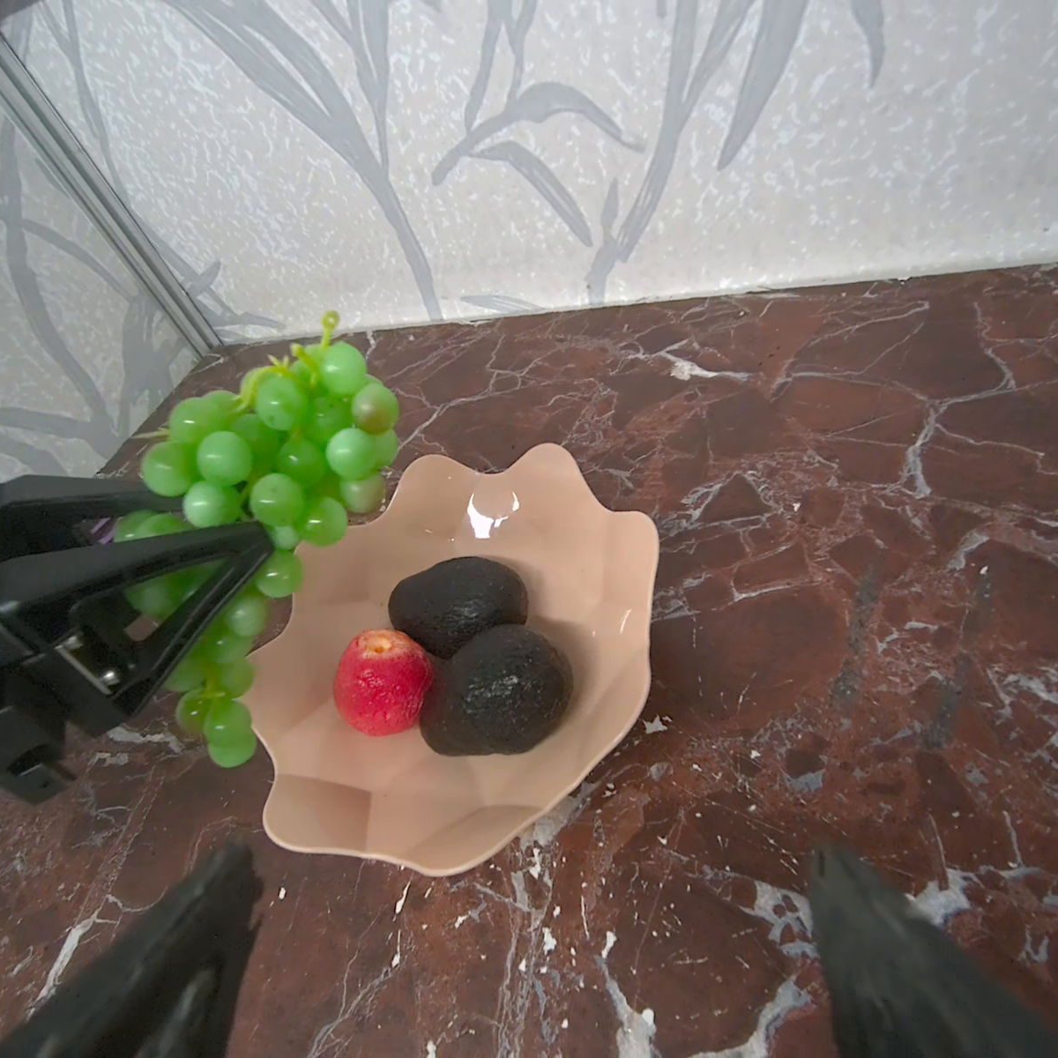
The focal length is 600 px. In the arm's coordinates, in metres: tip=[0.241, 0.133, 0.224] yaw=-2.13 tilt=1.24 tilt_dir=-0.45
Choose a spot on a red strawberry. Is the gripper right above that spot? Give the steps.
Red strawberry: at (381, 681)
Where the gripper would land: (681, 1029)
Offset right in the image ≈ -0.129 m
Offset up in the image ≈ 0.141 m
Image right, in the arm's axes = (cos(yaw), sin(yaw)) = (cos(-2.13), sin(-2.13)) = (-0.531, -0.848)
Image up, in the arm's axes = (-sin(yaw), cos(yaw)) = (0.848, -0.531)
Move = offset right × image right + offset up × image up = -0.129 × (-0.531, -0.848) + 0.141 × (0.848, -0.531) = (0.188, 0.035) m
Goal = tip + move = (0.241, 0.133) + (0.188, 0.035) = (0.429, 0.168) m
Length of the move = √(0.188² + 0.035²) = 0.191 m
Lined up (within 0.02 m)? 0.191 ≥ 0.02, so no
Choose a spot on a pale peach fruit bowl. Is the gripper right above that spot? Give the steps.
Pale peach fruit bowl: at (525, 512)
Where the gripper would land: (681, 1029)
Offset right in the image ≈ -0.051 m
Offset up in the image ≈ 0.257 m
Image right, in the arm's axes = (cos(yaw), sin(yaw)) = (cos(-2.13), sin(-2.13)) = (-0.531, -0.848)
Image up, in the arm's axes = (-sin(yaw), cos(yaw)) = (0.848, -0.531)
Move = offset right × image right + offset up × image up = -0.051 × (-0.531, -0.848) + 0.257 × (0.848, -0.531) = (0.245, -0.093) m
Goal = tip + move = (0.241, 0.133) + (0.245, -0.093) = (0.486, 0.040) m
Length of the move = √(0.245² + (-0.093)²) = 0.262 m
Lined up (within 0.02 m)? 0.262 ≥ 0.02, so no
